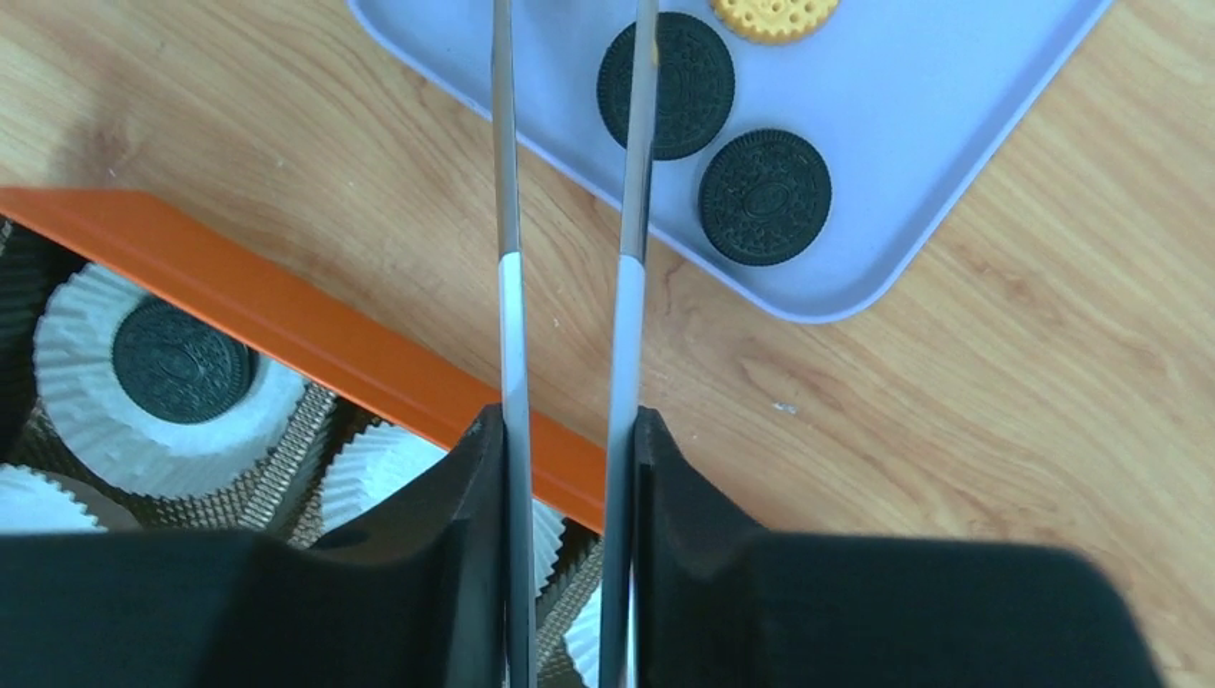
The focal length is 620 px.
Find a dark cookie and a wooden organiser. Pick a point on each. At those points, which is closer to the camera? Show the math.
Dark cookie: pixel (765, 182), depth ≈ 20.9 cm
Wooden organiser: pixel (119, 228), depth ≈ 18.1 cm
Depths: 18.1 < 20.9
Closer: wooden organiser
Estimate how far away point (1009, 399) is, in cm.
24.5
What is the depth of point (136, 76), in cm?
20.9
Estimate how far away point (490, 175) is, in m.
0.220
